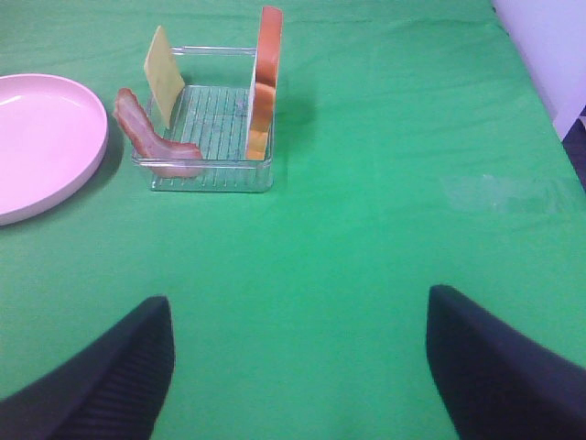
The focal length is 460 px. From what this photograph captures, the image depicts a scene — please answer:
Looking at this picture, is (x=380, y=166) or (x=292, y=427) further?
(x=380, y=166)

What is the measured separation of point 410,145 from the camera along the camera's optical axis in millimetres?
519

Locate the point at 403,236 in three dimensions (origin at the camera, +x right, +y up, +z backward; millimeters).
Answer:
(106, -31, -439)

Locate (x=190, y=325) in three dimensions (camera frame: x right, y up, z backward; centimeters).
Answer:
(-8.3, -10.0, -37.5)

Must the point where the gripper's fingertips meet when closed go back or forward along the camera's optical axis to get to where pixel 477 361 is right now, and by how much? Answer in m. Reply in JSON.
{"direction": "back", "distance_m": 0.027}

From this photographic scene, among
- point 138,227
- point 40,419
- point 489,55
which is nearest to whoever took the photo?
point 40,419

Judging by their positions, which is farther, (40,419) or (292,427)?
(292,427)

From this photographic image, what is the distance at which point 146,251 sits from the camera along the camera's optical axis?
41.8cm

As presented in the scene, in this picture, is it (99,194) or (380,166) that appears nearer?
(99,194)

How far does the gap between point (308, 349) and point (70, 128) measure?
1.155 ft

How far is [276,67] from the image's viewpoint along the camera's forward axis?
1.367 feet

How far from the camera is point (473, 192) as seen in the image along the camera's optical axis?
478 mm

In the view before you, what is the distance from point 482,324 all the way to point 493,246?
0.373m

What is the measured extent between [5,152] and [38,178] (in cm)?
5.5

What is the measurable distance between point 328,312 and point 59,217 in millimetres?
268

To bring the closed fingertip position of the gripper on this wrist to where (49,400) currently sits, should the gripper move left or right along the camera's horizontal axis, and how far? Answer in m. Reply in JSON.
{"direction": "left", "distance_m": 0.038}

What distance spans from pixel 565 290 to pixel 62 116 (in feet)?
1.770

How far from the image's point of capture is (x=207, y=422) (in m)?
0.331

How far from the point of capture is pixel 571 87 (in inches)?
22.10

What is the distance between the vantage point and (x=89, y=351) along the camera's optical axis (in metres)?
0.089

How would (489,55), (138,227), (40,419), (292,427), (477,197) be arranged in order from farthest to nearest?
(489,55)
(477,197)
(138,227)
(292,427)
(40,419)

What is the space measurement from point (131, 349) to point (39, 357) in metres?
0.322

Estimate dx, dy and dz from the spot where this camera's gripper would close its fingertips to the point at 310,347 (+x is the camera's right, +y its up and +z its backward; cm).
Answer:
(1.4, -8.4, -24.7)

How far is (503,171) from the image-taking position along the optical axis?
49.7 cm

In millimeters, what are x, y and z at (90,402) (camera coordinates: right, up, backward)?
(-32, -32, -74)

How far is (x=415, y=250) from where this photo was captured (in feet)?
1.407

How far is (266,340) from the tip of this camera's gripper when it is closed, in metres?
0.262
